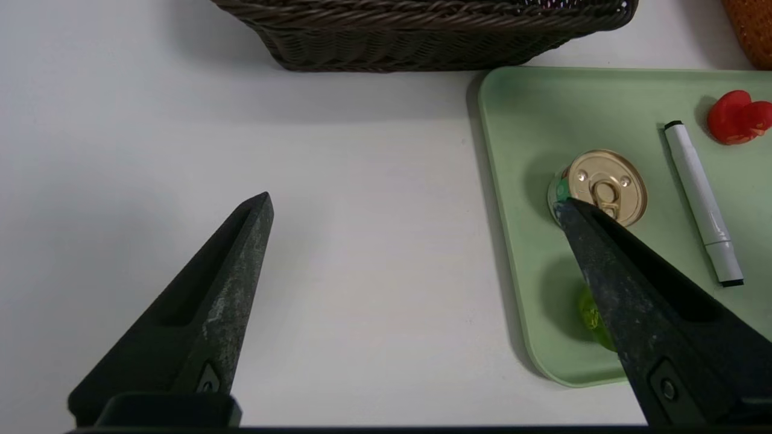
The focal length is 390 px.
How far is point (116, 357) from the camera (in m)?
0.068
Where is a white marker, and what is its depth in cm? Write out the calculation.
Pixel: (714, 232)
Opposite edges: (673, 121), (733, 285)
Size in the image = √((733 − 673)² + (285 − 121)²) = 175 px
Actual size ≈ 15.1 cm
Distance = focal length × actual size ÷ size in the image = 390 × 15.1 ÷ 175 = 33.7 cm
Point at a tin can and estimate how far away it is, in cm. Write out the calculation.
Pixel: (601, 179)
Opposite edges: (550, 183), (646, 190)
Size in the image = √((646 − 550)² + (190 − 183)²) = 96 px
Actual size ≈ 7.1 cm
Distance = focal length × actual size ÷ size in the image = 390 × 7.1 ÷ 96 = 28.8 cm
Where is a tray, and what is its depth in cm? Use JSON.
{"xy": [561, 112], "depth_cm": 35.4}
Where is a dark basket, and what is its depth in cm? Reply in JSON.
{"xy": [325, 35], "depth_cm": 26.0}
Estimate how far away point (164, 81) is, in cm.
30.6
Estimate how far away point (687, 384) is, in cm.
7.3
